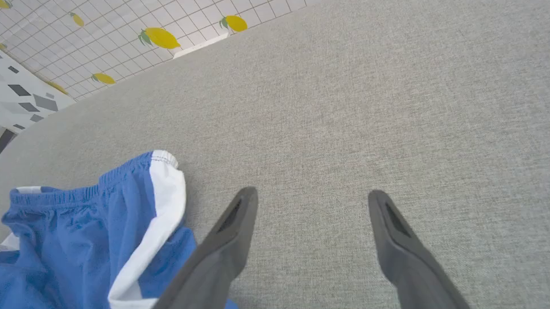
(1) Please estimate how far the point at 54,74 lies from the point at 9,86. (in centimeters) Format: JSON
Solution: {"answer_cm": 25.1}
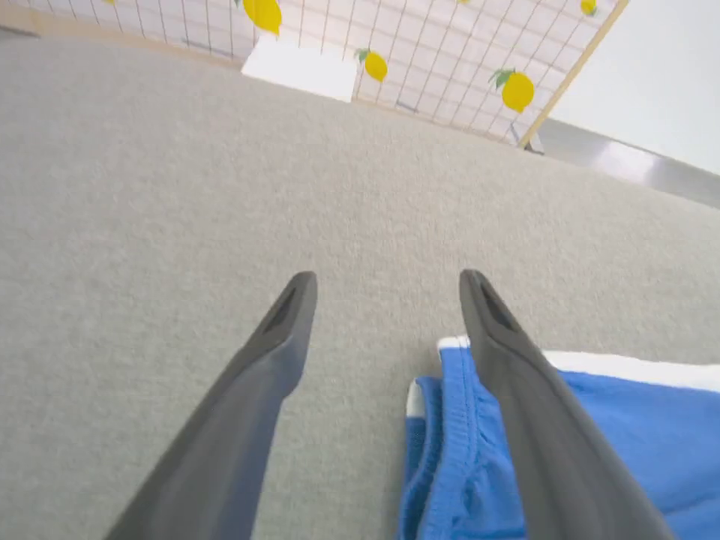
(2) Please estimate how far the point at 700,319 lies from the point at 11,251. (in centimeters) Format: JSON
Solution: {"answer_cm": 54.2}
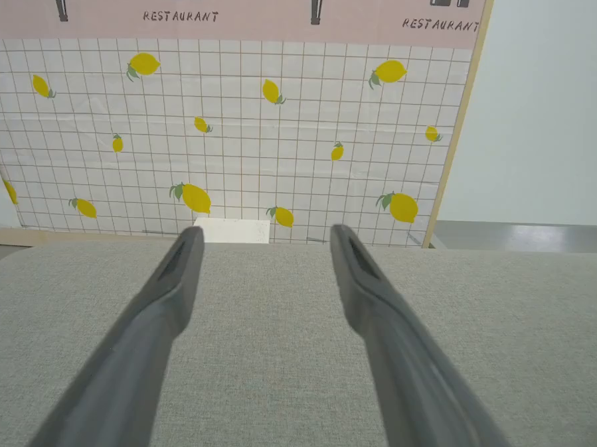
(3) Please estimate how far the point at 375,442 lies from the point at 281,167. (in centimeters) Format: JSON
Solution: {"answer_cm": 72.9}
